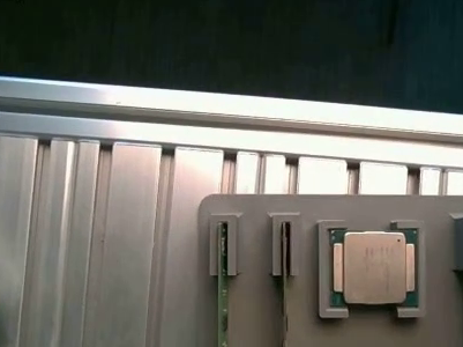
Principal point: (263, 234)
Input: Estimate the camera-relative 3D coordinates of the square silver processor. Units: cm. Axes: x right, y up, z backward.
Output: (6.6, -1.1, -27.1)
